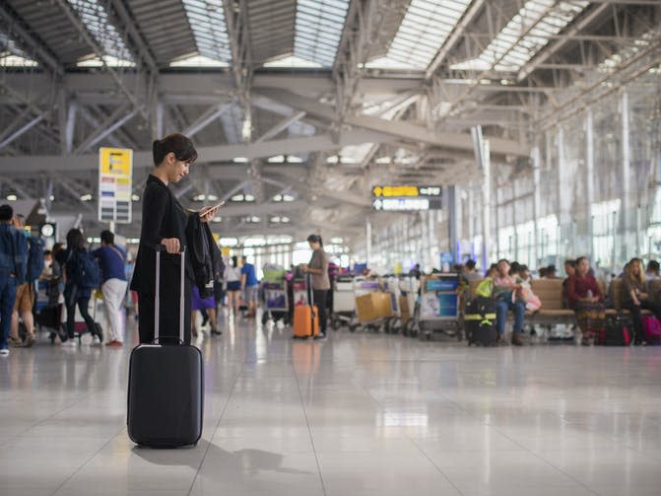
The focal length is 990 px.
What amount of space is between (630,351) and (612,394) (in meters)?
5.92

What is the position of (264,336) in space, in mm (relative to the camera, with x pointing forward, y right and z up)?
(17282, -1156, -1552)

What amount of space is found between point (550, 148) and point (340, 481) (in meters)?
28.1

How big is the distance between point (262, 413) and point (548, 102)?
86.8 feet

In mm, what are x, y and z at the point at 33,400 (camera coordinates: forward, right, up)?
(7223, -2184, -1121)

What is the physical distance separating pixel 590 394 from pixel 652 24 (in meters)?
17.3

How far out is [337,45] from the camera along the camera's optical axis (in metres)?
25.5

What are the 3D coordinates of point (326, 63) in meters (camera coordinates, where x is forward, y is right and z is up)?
(27.88, -0.11, 5.20)

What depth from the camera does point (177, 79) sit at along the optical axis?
1088 inches

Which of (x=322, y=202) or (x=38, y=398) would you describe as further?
(x=322, y=202)

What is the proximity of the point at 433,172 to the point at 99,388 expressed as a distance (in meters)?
40.3

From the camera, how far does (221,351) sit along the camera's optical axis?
13059 mm

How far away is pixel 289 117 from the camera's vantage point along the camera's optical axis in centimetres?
2891

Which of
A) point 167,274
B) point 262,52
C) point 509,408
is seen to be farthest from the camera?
point 262,52

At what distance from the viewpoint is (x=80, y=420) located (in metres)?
6.17

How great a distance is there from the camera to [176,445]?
5149 mm

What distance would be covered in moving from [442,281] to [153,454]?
11.4 meters

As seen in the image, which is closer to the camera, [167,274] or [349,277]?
[167,274]

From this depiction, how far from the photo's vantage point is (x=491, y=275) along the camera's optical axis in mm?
16901

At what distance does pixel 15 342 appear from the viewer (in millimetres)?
13781

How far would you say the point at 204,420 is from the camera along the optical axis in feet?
20.4

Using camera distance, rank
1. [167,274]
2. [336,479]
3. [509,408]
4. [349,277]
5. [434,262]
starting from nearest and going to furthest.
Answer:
[336,479] → [167,274] → [509,408] → [349,277] → [434,262]

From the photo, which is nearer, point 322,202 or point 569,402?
point 569,402
